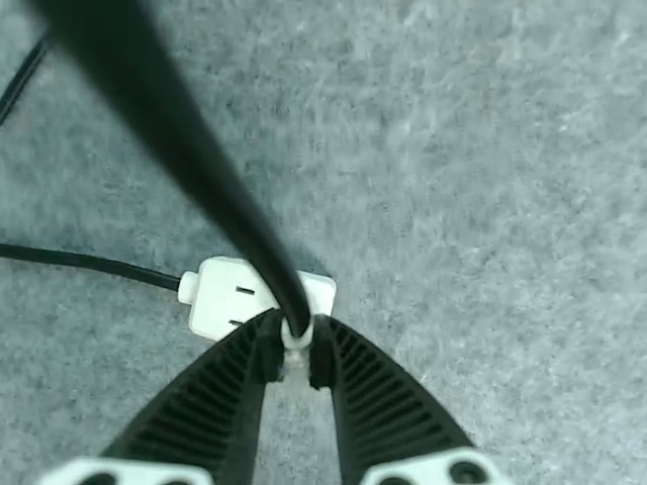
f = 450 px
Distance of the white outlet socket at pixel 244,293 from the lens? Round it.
16 centimetres
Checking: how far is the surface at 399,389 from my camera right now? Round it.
10 centimetres
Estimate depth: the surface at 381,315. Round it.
17 centimetres
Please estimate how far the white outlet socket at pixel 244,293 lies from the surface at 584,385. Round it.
13 centimetres
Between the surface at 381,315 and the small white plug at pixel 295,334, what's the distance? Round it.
6 centimetres
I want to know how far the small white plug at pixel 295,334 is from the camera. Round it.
12 centimetres
